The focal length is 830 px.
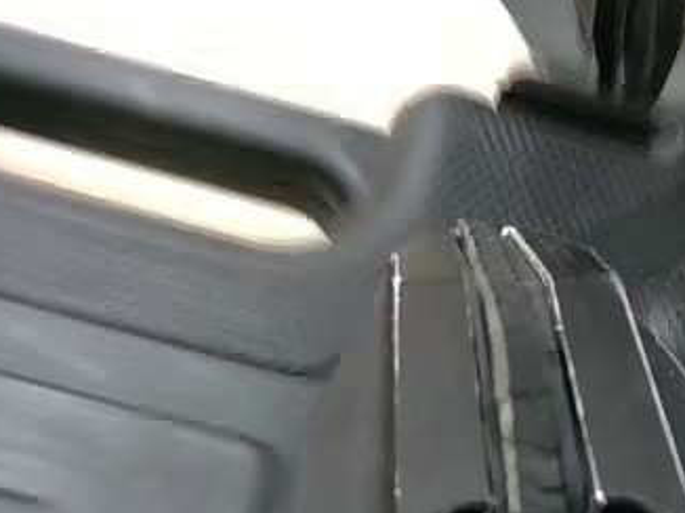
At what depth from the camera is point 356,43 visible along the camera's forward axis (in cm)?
20.6

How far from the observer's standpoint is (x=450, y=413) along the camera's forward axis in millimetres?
57

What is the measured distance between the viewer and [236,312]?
0.373 feet

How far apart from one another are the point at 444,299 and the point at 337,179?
0.072 m

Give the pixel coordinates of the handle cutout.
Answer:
[125,171]

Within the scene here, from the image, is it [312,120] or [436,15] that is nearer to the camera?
[312,120]

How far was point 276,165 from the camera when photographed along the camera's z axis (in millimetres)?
141

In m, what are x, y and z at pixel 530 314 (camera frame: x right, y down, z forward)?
(0.015, 0.005, 0.063)

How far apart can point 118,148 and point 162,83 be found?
15 mm

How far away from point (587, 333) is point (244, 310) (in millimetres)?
62

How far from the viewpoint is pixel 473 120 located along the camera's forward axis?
0.473 feet

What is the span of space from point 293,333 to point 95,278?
0.027 m

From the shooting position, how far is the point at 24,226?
0.118 m

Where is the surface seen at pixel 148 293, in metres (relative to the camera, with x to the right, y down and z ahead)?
(-0.025, 0.005, 0.112)

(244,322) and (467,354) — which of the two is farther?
(244,322)

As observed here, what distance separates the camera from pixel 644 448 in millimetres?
52

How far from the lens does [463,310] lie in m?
0.068

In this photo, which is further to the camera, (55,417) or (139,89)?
(139,89)
